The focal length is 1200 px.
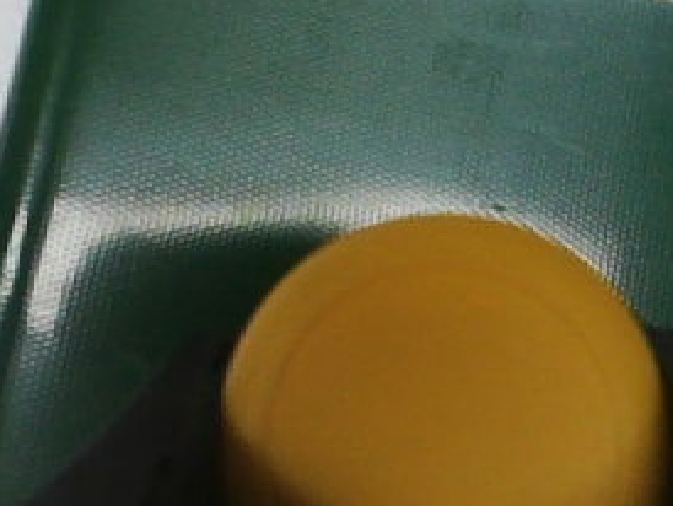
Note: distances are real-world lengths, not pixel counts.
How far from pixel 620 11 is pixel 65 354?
3.73 inches

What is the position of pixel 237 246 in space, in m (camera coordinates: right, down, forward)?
(-0.014, -0.001, 0.174)

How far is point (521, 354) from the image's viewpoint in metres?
0.108

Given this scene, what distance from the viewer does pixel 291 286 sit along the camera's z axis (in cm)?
11.3

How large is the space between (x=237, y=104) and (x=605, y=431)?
0.087 meters

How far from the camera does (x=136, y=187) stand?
0.174m

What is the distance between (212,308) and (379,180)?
3.0 cm

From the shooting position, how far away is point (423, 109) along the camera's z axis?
176 mm

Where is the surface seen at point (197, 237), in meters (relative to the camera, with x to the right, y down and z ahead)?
(-0.020, -0.002, 0.174)

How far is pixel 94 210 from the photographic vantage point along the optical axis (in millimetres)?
174

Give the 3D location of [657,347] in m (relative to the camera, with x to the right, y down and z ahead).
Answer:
(0.031, 0.009, 0.117)

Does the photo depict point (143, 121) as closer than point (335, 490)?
No

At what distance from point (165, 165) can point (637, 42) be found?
0.238 feet

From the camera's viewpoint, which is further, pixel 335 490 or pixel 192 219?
pixel 192 219

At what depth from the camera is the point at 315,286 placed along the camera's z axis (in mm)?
112

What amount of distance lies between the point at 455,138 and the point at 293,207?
0.026 m

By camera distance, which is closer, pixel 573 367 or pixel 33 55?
pixel 573 367

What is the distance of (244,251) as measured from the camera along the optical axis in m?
0.174

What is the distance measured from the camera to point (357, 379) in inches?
4.25

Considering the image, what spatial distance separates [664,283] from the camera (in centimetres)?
17.7

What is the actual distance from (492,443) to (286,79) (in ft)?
0.275
